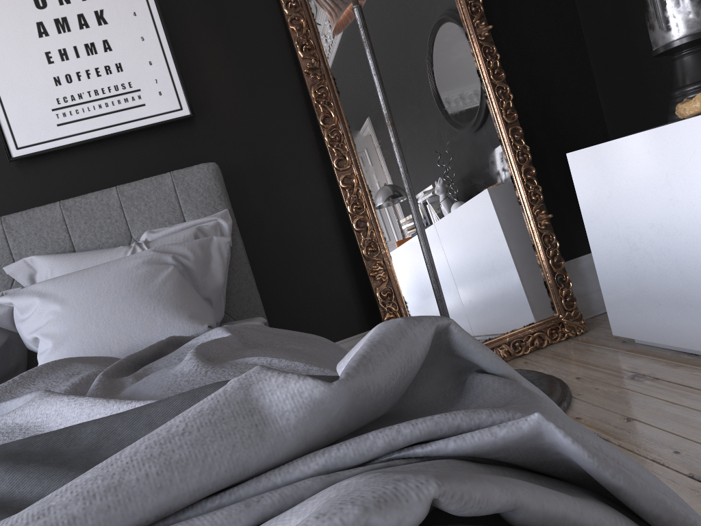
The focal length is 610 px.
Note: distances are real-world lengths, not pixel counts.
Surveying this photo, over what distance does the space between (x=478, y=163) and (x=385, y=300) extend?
83 centimetres

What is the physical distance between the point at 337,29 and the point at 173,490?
2.71m

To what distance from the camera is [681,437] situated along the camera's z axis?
1790 mm

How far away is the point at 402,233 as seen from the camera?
2872mm

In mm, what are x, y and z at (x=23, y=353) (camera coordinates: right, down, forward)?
(-1288, 307, 2392)

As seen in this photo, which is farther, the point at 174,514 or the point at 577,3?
the point at 577,3

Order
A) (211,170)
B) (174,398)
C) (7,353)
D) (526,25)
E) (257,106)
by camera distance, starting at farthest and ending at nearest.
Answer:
(526,25) > (257,106) > (211,170) > (7,353) > (174,398)

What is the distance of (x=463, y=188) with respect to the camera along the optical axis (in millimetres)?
2954

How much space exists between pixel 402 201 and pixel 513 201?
1.88ft

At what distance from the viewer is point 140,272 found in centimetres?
209

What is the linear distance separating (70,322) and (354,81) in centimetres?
168

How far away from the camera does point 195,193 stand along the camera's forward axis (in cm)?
262

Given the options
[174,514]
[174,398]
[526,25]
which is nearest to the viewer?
[174,514]

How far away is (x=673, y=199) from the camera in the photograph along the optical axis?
215 cm

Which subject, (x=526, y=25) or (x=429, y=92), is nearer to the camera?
(x=429, y=92)

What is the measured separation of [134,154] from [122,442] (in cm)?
218

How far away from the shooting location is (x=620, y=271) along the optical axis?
2.54 metres

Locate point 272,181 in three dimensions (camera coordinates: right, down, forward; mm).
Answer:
(-367, -440, 2865)

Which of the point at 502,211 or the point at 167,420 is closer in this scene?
the point at 167,420

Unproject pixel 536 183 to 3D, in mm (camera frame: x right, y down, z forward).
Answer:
(922, -456, 3011)

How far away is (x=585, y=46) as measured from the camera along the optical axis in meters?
3.26

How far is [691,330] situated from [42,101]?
2757 millimetres

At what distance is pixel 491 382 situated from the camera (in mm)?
709
